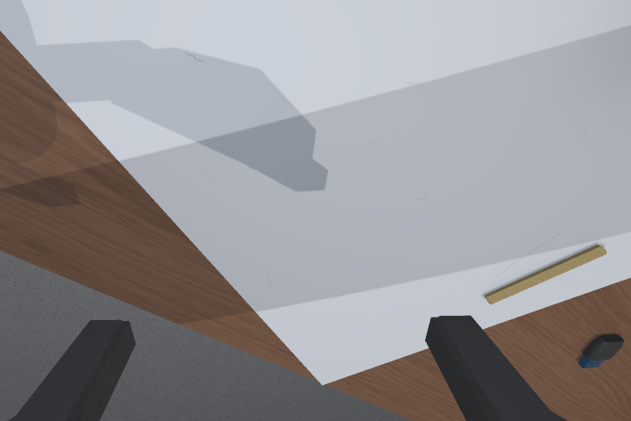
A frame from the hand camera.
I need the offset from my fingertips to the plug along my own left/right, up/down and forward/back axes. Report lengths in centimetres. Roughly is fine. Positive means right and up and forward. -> [22, -11, 9]
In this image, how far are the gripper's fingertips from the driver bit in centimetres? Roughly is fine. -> 17
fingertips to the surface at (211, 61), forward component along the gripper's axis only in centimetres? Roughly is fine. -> 5
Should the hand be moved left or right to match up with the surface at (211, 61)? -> left
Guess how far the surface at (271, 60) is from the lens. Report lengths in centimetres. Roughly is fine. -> 11
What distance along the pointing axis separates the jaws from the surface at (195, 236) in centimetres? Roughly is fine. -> 6
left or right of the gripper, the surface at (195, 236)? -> left
